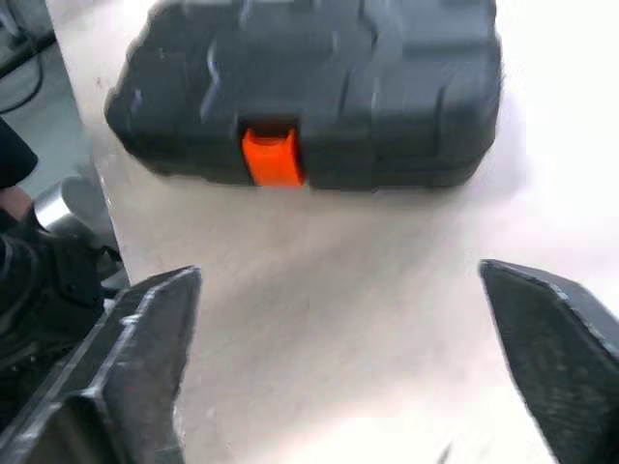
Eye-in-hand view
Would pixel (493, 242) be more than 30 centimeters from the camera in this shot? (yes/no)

no

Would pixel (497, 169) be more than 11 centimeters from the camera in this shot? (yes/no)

yes

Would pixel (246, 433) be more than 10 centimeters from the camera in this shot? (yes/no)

yes

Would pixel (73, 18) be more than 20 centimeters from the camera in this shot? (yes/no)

yes

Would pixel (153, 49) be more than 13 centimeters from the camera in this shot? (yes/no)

yes

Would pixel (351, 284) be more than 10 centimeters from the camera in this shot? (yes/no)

yes

